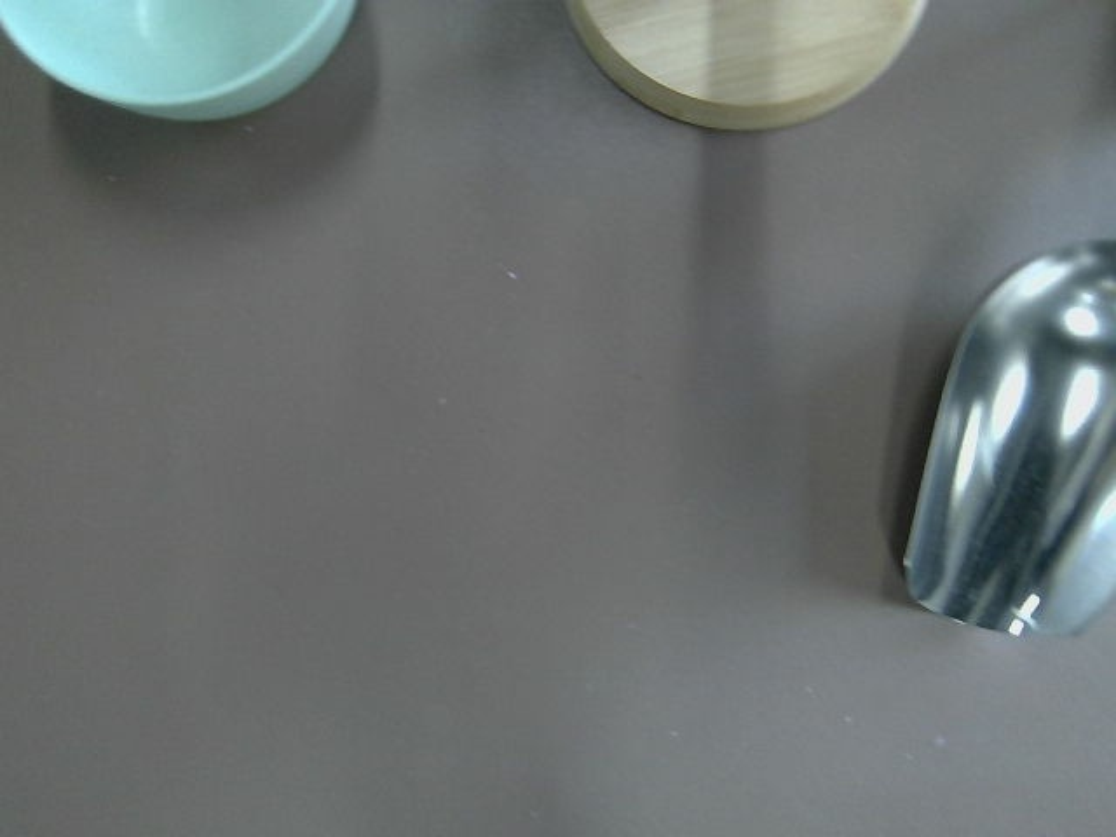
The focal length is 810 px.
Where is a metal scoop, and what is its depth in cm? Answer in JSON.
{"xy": [1013, 532], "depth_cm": 29.3}
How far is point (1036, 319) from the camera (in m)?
0.281
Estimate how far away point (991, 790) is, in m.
0.307
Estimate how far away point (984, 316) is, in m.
0.275
